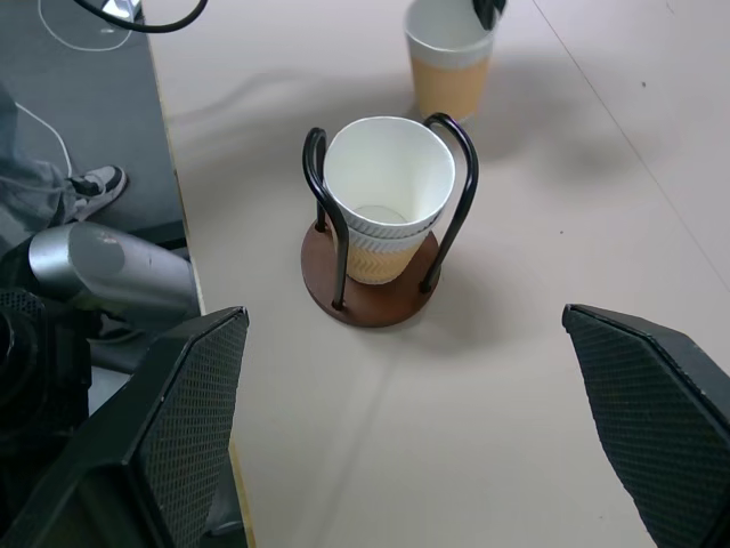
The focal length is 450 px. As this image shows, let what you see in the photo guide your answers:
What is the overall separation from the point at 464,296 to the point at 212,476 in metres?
0.284

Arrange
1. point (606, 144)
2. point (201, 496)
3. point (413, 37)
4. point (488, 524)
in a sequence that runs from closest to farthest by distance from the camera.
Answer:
point (201, 496)
point (488, 524)
point (413, 37)
point (606, 144)

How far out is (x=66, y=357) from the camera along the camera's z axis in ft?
1.230

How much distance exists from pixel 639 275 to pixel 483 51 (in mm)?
216

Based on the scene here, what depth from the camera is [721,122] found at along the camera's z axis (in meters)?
0.428

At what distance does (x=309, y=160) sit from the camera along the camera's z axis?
236 millimetres

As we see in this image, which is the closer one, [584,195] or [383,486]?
[383,486]

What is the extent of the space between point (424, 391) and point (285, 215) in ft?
0.566

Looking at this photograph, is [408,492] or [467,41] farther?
[467,41]

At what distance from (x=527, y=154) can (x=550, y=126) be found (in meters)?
0.043

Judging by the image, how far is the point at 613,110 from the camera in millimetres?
427

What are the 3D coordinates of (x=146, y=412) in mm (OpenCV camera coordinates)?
(-30, 20, 63)

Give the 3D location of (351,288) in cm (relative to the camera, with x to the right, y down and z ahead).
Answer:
(-0.6, 1.1, 33.2)

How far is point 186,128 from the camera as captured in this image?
15.27 inches

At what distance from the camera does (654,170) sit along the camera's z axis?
40.1cm

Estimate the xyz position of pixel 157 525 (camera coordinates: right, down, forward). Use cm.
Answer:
(-2.9, 3.6, 6.3)

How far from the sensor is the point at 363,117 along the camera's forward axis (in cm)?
40.3

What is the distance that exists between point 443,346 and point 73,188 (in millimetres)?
1136

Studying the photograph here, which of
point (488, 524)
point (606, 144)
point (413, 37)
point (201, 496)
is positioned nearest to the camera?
point (201, 496)

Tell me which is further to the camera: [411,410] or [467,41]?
[467,41]

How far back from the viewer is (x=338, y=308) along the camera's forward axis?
32.3 centimetres

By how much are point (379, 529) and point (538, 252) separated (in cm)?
23.6

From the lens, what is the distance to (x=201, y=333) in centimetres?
8.1
